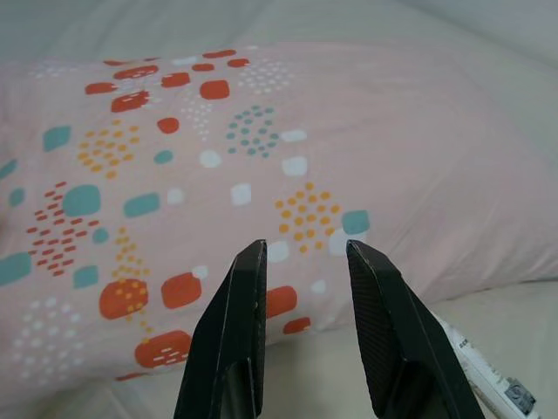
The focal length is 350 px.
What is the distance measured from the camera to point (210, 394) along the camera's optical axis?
0.062 metres

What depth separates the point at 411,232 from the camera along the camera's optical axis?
1.016 feet

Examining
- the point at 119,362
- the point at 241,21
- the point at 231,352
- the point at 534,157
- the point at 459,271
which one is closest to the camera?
the point at 231,352

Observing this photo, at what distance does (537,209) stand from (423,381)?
13.95 inches

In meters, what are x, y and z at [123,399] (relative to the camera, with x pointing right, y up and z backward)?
(-0.140, -0.176, -0.321)

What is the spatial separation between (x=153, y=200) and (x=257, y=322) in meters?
0.226

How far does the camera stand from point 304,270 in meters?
0.287

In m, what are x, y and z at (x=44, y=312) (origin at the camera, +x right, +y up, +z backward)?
(-0.170, -0.079, -0.258)

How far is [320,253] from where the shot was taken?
291 millimetres

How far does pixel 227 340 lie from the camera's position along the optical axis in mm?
71

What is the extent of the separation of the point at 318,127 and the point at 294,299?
6.18 inches

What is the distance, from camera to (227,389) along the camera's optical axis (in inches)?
2.56

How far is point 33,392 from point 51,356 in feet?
0.132

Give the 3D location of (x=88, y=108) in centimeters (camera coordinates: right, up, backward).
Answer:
(-17.2, 8.8, -32.3)

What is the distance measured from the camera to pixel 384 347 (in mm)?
78

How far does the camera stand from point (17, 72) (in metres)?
0.368

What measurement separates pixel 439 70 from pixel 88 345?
44.2cm

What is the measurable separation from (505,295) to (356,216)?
21.1 centimetres

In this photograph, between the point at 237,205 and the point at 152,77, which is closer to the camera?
the point at 237,205

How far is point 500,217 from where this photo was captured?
329 millimetres

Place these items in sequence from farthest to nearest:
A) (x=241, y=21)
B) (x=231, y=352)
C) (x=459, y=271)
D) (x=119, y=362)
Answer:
(x=241, y=21) → (x=459, y=271) → (x=119, y=362) → (x=231, y=352)

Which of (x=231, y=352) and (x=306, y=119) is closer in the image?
(x=231, y=352)

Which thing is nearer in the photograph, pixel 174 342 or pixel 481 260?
pixel 174 342
